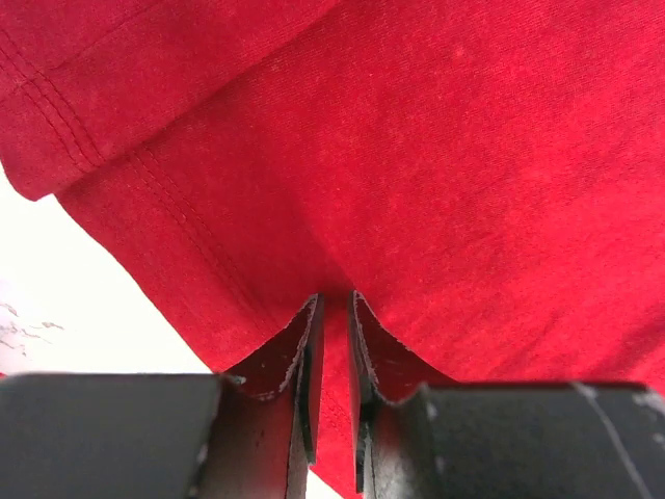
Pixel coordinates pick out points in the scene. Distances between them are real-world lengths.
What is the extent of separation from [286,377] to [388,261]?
0.255 feet

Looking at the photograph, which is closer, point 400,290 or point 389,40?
point 389,40

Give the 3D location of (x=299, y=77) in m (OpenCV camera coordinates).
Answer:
(-0.011, -0.050, 0.116)

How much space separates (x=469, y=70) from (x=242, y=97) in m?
0.066

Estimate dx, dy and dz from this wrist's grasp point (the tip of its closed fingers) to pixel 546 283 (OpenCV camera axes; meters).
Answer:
(0.080, -0.007, 0.004)

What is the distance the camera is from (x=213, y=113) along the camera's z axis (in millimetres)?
119

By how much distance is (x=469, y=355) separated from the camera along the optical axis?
0.169 m

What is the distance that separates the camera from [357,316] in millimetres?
118

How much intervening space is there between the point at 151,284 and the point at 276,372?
8.7cm

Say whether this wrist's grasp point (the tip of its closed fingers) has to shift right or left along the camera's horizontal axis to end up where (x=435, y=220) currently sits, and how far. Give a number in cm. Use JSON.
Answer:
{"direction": "right", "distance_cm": 3.5}

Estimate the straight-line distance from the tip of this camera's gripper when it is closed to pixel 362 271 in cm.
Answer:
1.5

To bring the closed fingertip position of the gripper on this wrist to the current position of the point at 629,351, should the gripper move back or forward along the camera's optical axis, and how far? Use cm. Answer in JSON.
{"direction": "forward", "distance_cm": 2.0}

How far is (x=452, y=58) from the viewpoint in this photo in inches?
4.52

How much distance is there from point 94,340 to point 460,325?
14.5 centimetres

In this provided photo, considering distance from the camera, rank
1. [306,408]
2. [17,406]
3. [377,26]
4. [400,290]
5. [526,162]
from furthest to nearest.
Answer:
[400,290] → [526,162] → [377,26] → [306,408] → [17,406]

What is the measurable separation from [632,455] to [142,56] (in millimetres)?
125

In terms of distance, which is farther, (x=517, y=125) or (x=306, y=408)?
(x=517, y=125)

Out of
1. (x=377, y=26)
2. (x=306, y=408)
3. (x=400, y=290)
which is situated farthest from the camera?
(x=400, y=290)

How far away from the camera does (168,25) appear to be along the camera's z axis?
10.4 centimetres

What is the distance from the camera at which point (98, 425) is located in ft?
0.103

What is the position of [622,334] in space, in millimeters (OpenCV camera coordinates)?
(118, 34, 167)

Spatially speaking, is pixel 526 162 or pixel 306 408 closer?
pixel 306 408

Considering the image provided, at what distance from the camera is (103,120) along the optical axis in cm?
11.2

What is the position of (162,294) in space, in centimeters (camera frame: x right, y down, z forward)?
(-6.4, 1.6, 14.7)

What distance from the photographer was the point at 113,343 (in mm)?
160

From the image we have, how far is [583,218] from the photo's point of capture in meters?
0.141

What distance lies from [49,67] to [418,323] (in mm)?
142
